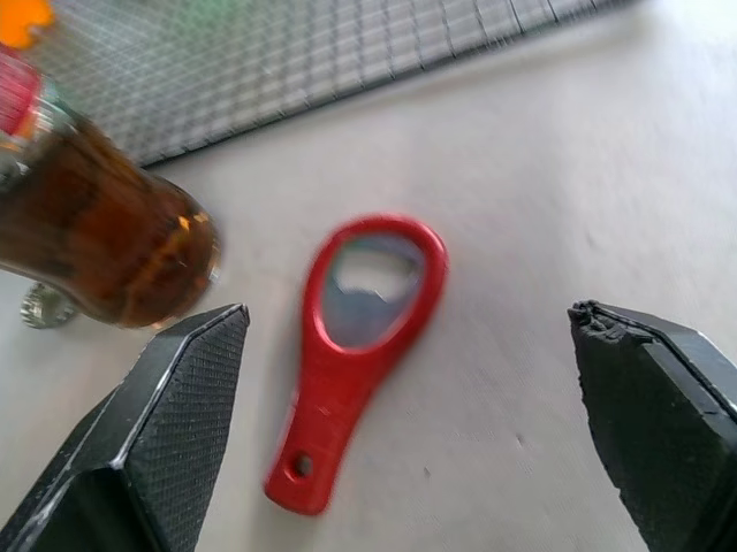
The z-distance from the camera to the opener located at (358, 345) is 13.7 centimeters.
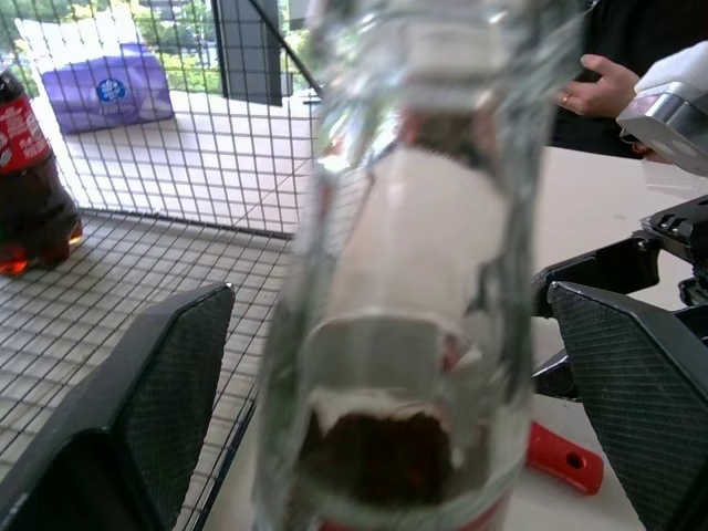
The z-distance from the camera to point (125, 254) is 30.6 centimeters.
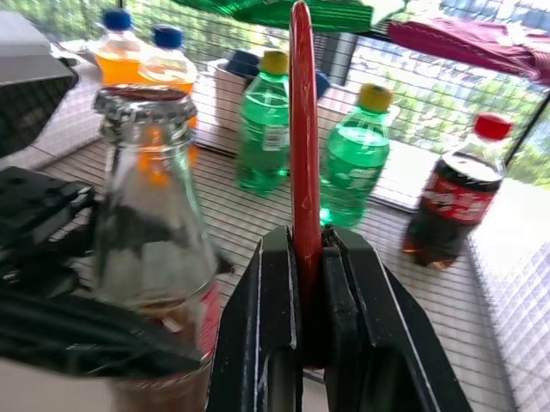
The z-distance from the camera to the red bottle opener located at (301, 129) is 7.9 centimeters.
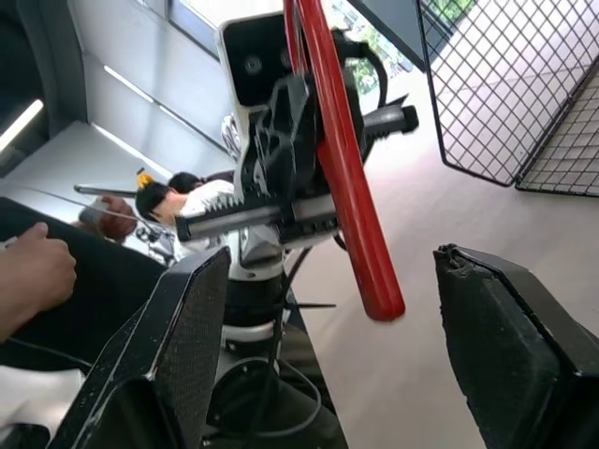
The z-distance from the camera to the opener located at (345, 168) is 8.7 centimeters.
